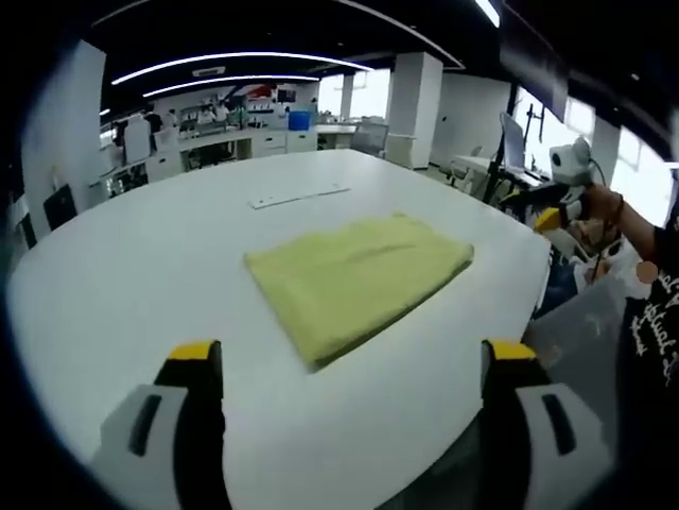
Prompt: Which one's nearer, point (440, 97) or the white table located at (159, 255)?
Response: the white table located at (159, 255)

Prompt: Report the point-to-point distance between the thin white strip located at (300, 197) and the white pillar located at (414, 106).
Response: 433.6 centimetres

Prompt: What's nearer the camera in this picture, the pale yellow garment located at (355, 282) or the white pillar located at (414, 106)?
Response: the pale yellow garment

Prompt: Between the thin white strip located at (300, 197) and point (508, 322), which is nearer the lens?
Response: point (508, 322)

